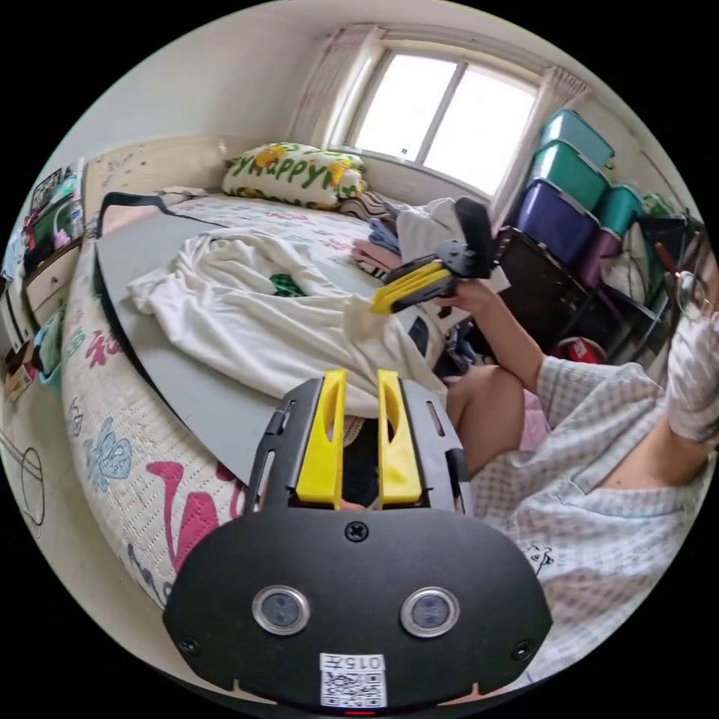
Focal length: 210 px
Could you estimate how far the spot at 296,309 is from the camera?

roughly 29.4 cm

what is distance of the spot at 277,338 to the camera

roughly 26.2 cm

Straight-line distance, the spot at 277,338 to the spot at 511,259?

roughly 107.0 cm

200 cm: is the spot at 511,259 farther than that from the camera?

no

